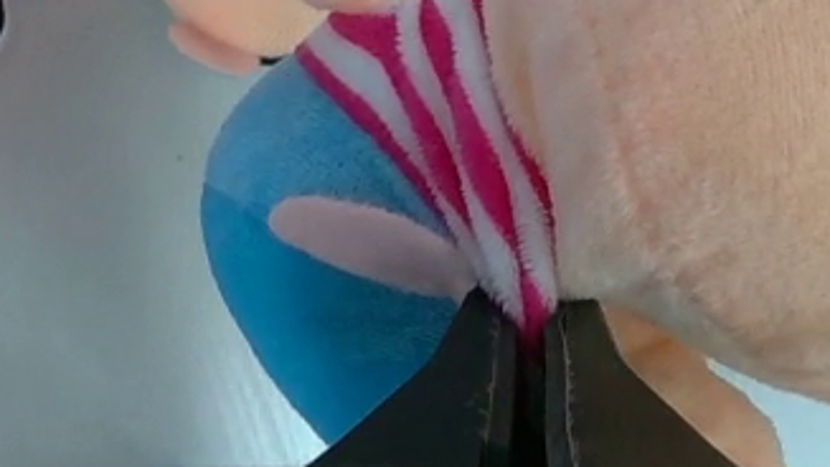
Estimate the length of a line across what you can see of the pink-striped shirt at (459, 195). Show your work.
Physical size ≈ 4.2 cm
Endpoints: (389, 14), (503, 307)
Apparent size = √((503 - 389)² + (307 - 14)²) = 314 px
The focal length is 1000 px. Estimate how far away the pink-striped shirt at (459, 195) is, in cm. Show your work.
Distance = focal length × physical size / apparent size = 1000 × 4.2 / 314 = 13.4 cm
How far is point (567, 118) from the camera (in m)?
0.112
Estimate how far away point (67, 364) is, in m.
0.368
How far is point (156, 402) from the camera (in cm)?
37.7
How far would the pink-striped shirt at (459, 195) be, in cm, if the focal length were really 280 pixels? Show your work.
Distance = focal length × physical size / apparent size = 280 × 4.2 / 314 = 3.7 cm
